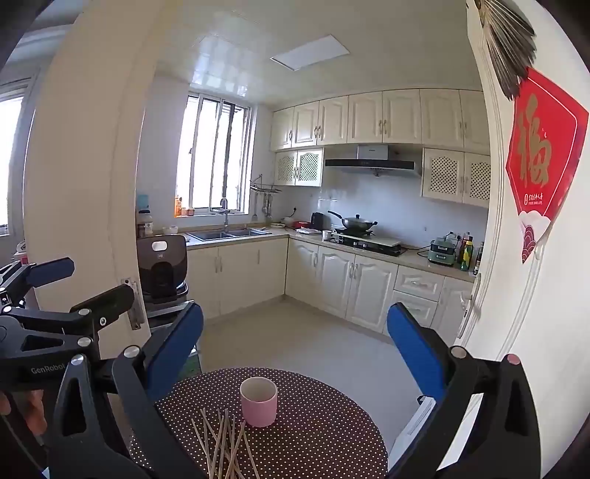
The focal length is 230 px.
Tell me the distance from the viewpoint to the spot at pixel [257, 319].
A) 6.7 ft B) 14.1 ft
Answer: A
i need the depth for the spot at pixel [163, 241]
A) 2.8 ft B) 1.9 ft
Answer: A
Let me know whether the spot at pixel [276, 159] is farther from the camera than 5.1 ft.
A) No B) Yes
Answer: B
